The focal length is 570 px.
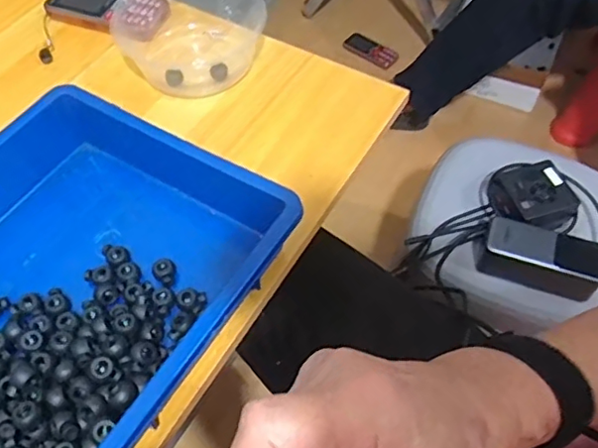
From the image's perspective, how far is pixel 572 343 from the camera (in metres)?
0.289

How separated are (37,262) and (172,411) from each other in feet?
0.565

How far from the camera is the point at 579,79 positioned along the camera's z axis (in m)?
1.303

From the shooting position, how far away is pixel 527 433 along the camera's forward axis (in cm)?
25.3

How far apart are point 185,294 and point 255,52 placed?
0.294 meters

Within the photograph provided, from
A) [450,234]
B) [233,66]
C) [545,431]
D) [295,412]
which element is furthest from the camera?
[450,234]

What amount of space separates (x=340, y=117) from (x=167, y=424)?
12.77 inches

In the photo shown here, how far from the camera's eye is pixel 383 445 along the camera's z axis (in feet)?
0.686

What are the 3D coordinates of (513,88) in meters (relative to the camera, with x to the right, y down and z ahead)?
(0.464, -0.292, 1.245)

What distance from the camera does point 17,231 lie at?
1.590 ft

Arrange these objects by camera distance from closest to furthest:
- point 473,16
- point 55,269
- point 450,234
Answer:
point 55,269 < point 450,234 < point 473,16

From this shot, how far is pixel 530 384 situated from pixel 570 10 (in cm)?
83.3

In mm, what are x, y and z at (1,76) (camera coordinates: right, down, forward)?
(-307, -152, 594)

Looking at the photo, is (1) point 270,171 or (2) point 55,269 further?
(1) point 270,171

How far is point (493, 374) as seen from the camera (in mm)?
269

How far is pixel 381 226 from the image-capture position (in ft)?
3.581

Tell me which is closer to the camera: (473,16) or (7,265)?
(7,265)

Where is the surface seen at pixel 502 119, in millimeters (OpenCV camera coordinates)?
(453, -232, 1279)

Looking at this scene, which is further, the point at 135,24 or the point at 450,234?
the point at 450,234

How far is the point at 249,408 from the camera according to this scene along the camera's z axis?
21.1 centimetres

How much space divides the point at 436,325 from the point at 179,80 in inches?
13.63

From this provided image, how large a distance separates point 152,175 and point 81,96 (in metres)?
0.087

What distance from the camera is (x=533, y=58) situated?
4.760ft
